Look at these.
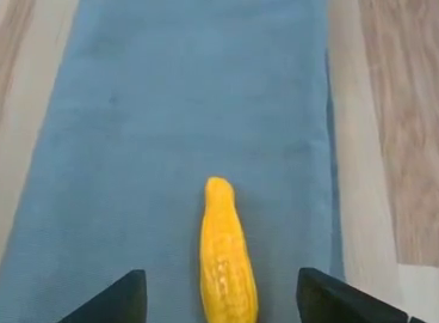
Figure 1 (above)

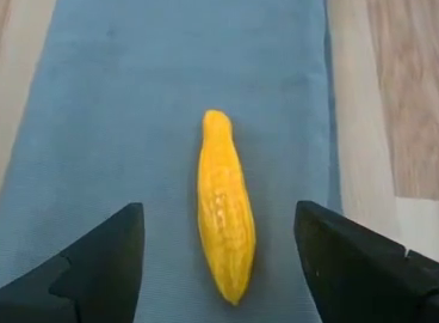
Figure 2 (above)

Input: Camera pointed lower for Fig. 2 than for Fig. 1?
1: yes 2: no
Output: 1: yes
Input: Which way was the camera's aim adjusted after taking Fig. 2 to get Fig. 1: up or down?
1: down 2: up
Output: 2: up
